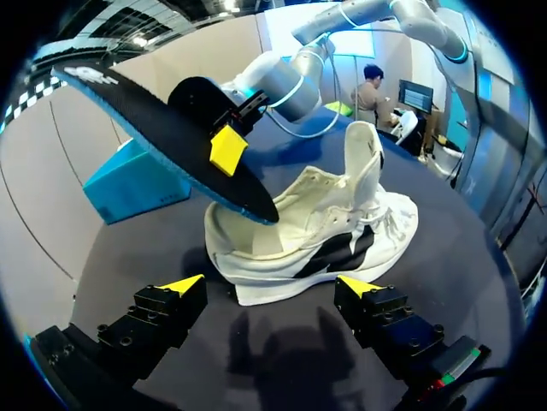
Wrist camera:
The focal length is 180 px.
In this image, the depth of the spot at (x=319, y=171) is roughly 7 in.
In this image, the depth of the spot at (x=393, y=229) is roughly 7 in.
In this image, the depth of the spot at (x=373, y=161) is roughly 4 in.
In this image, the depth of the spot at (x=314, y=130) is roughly 24 in.
